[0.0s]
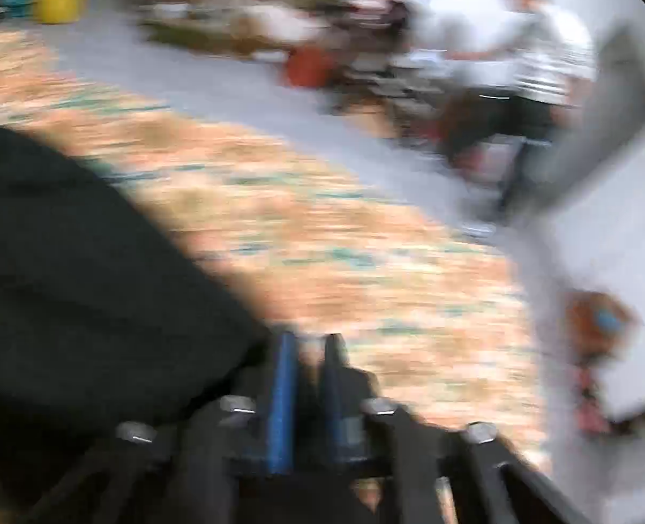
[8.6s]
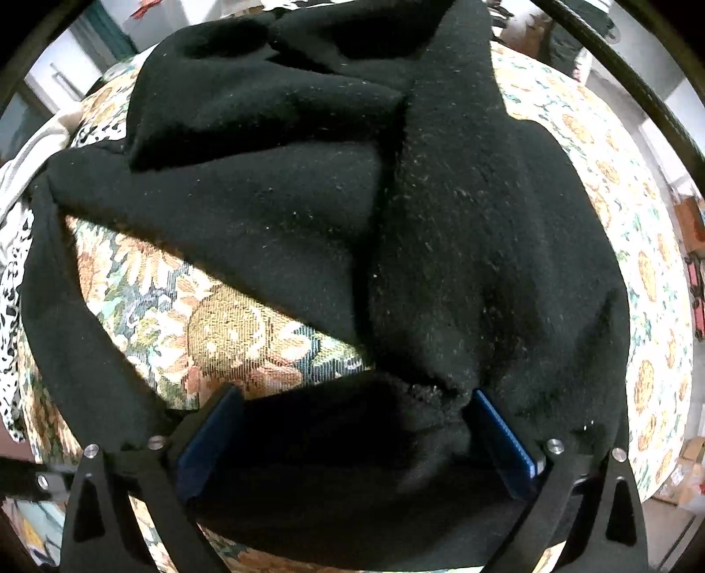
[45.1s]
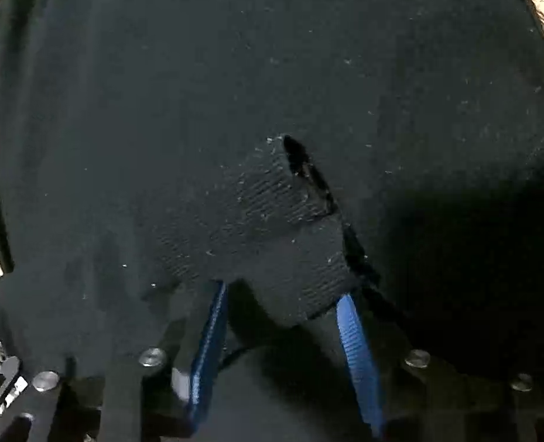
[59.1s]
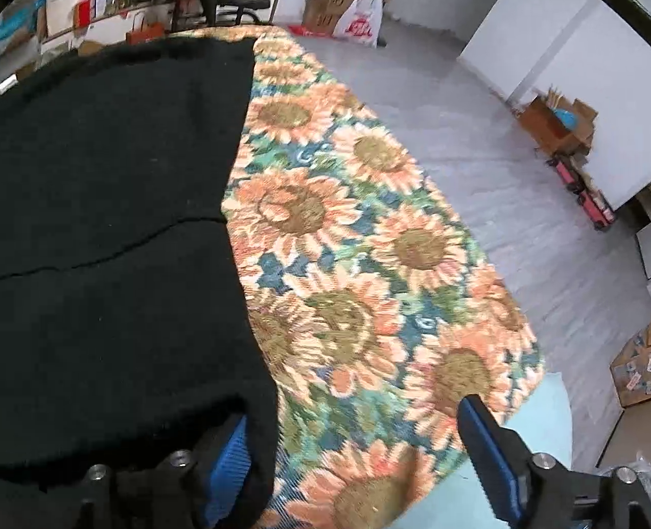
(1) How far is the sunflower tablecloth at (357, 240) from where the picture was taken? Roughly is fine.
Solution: 21cm.
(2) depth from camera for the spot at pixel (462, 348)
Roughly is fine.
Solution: 19cm.
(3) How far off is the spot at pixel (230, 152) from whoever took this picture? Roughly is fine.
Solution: 21cm.
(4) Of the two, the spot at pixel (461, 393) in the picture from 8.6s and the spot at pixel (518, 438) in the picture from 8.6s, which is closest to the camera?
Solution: The spot at pixel (518, 438) in the picture from 8.6s.
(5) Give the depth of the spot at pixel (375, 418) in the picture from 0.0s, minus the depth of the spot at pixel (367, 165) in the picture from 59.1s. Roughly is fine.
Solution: -18cm.
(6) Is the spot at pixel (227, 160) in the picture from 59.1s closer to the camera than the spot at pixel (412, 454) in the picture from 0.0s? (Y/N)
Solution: N.
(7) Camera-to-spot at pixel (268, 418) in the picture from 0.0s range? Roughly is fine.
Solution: 7cm.
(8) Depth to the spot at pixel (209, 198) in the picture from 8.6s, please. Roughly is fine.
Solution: 10cm.
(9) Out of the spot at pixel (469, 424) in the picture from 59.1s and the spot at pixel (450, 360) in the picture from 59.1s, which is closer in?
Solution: The spot at pixel (469, 424) in the picture from 59.1s.
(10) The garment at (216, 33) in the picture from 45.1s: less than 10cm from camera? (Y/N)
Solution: N.
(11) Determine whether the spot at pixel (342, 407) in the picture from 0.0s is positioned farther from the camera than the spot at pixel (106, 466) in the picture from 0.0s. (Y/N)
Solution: Y.
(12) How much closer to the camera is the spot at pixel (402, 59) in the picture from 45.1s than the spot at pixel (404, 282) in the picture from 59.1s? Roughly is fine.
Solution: 9cm.
